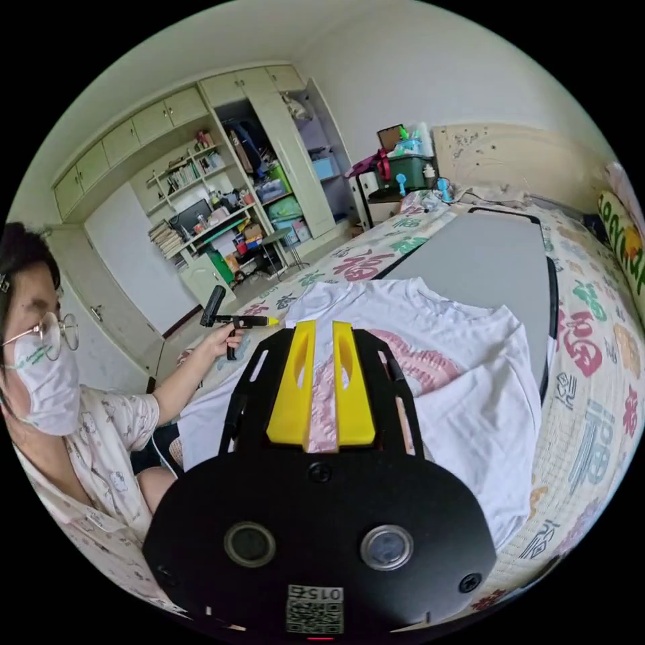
Q: Between the surface at (222, 191) and the surface at (418, 217), what's the distance?
Options: 454 cm | 989 cm | 670 cm | 308 cm
A: 308 cm
Q: Distance of the surface at (231, 189) relative to the surface at (490, 316)?
Options: 1011 cm | 611 cm | 370 cm
A: 370 cm
Q: How far back from the lens is the surface at (164, 330)?
Options: 1029 cm | 1959 cm | 541 cm | 284 cm
A: 284 cm
Q: Camera-wise, the surface at (490, 316) or the surface at (390, 195), which is closer?
Options: the surface at (390, 195) | the surface at (490, 316)
A: the surface at (490, 316)
